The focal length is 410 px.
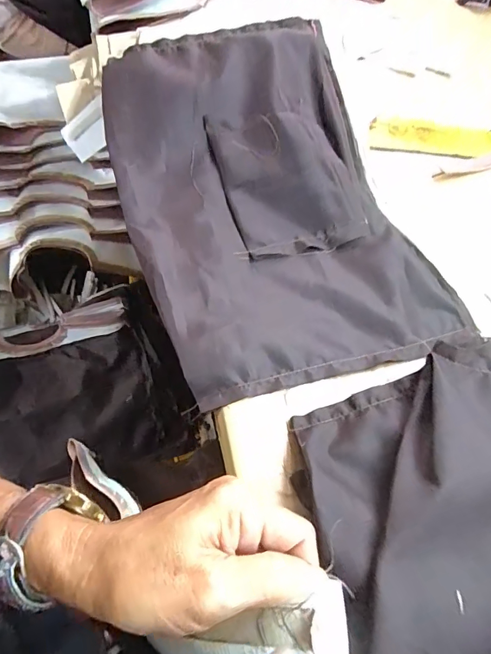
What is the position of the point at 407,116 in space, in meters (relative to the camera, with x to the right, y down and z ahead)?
(0.202, -0.263, 0.507)

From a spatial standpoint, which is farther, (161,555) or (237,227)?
(237,227)

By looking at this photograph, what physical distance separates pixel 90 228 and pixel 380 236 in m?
0.58

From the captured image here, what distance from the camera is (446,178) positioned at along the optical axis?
0.50 m

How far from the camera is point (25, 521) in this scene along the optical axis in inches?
7.61

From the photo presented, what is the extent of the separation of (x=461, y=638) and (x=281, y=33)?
56.1 cm

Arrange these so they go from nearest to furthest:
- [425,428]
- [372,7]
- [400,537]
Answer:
[400,537] → [425,428] → [372,7]

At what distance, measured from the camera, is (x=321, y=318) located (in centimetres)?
37.3

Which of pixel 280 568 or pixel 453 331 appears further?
pixel 453 331

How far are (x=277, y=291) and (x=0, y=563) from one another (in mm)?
285

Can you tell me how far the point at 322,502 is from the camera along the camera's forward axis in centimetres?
27.4

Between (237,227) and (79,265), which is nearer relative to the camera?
(237,227)

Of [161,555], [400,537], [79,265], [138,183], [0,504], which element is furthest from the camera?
[79,265]

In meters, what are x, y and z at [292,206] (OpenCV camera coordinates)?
(0.048, -0.126, 0.424)

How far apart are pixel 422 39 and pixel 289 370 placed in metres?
0.55

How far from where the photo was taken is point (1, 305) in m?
0.97

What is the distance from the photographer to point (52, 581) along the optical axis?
17.6cm

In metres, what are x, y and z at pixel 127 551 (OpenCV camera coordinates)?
(-0.050, 0.095, 0.175)

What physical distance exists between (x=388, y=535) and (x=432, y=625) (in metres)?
0.05

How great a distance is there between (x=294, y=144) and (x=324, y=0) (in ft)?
0.90

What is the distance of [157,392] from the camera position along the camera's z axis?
803 millimetres

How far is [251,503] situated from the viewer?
0.603 ft

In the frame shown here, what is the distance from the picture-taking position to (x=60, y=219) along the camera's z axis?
0.78m
